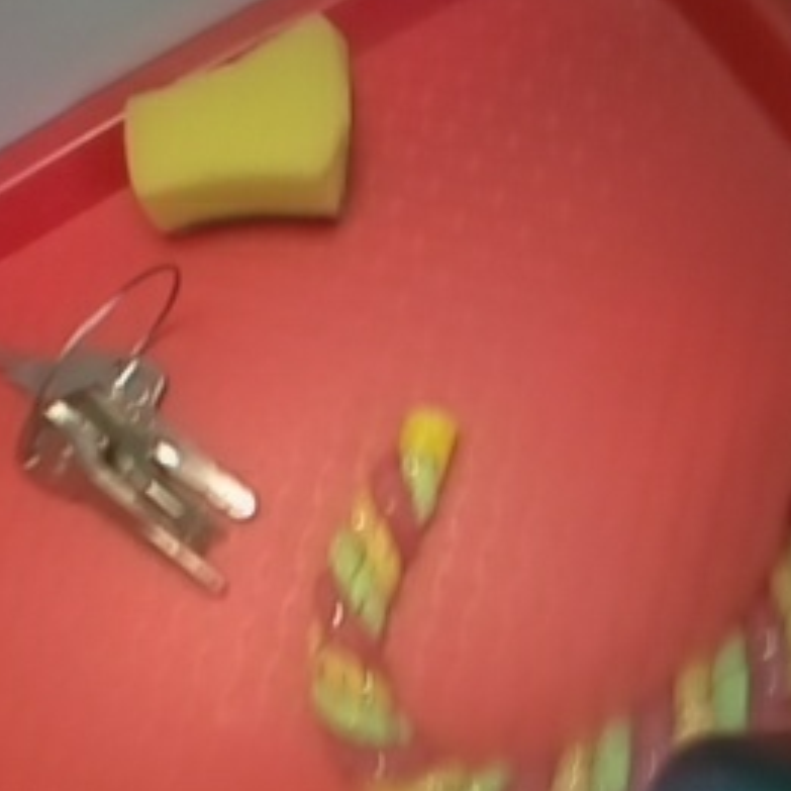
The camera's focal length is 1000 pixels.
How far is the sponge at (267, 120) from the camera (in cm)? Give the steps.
Physical size: about 5.3 cm
Opposite edges: (126, 132), (350, 114)
Size in pixels = sqrt((350 - 126)^2 + (132 - 114)^2) = 225 px
Distance = focal length * physical size / size in pixels = 1000 * 5.3 / 225 = 23.6 cm
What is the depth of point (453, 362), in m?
0.245
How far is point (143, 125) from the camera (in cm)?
23.6
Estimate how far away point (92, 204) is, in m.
0.264
